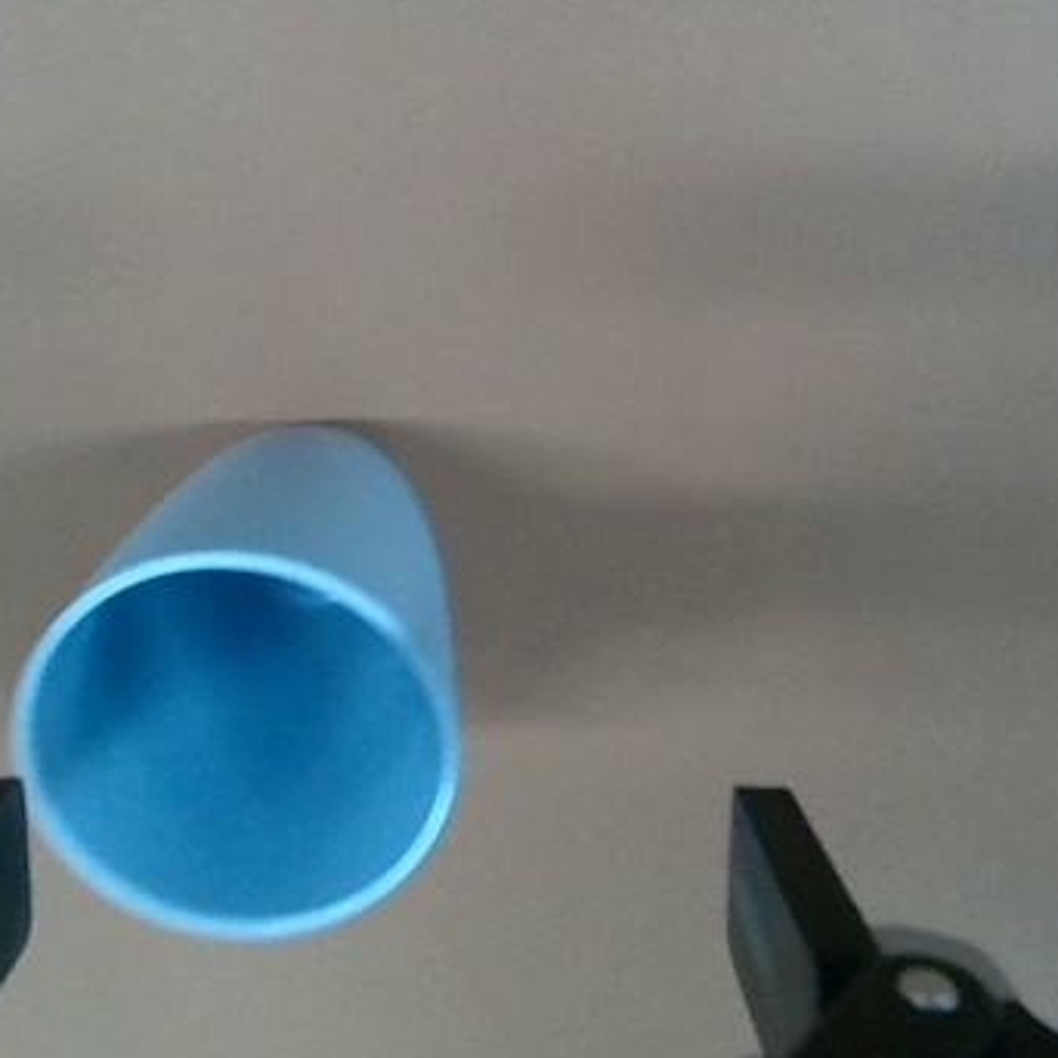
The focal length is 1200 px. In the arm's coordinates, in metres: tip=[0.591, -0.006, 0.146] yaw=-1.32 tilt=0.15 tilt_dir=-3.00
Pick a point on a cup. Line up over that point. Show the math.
Cup: pixel (236, 722)
Going straight down, the gripper lands at: (410, 634)
Error right in the picture: about -0.043 m
Error up in the picture: about -0.049 m
Picture right, in the arm's axes = (cos(yaw), sin(yaw)) = (cos(-1.32), sin(-1.32)) = (0.248, -0.969)
Picture up, in the arm's axes = (-sin(yaw), cos(yaw)) = (0.969, 0.248)
Move = error right * picture right + error up * picture up = -0.043 * (0.248, -0.969) + (-0.049) * (0.969, 0.248) = (-0.058, 0.030) m
Goal = tip + move = (0.591, -0.006) + (-0.058, 0.030) = (0.533, 0.024) m
Length of the move = sqrt((-0.058)^2 + 0.030^2) = 0.065 m
Lined up already (within 0.02 m)? 0.065 >= 0.02, so no
